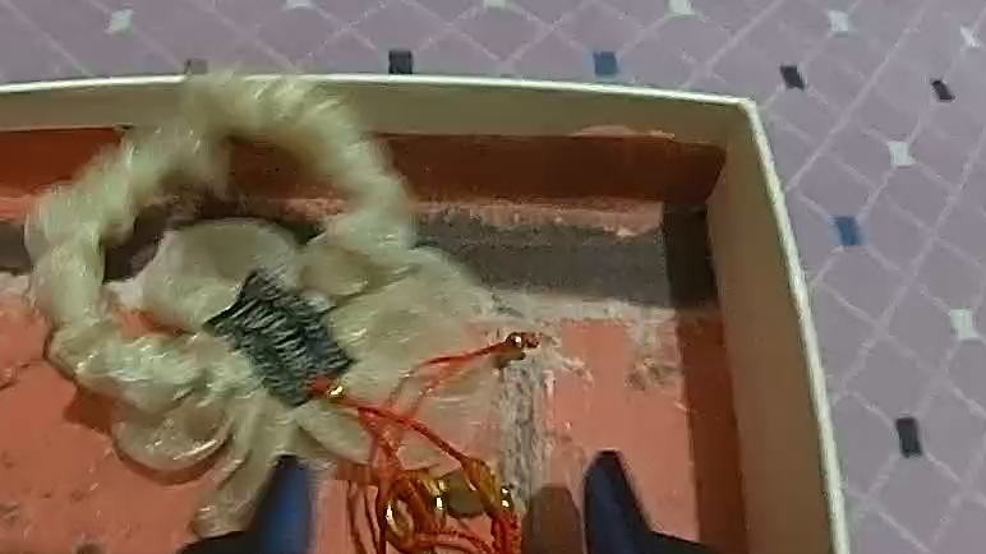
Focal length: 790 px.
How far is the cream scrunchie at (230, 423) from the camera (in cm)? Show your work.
Actual span ≈ 6.5 cm
Edges: (111, 402), (393, 173)
Apparent span = √((393 - 111)² + (402 - 173)²) = 363 px
Depth = focal length × actual span / apparent span = 790 × 6.5 / 363 = 14.1 cm
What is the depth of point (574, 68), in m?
0.195
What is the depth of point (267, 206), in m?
0.164
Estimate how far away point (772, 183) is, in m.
0.133
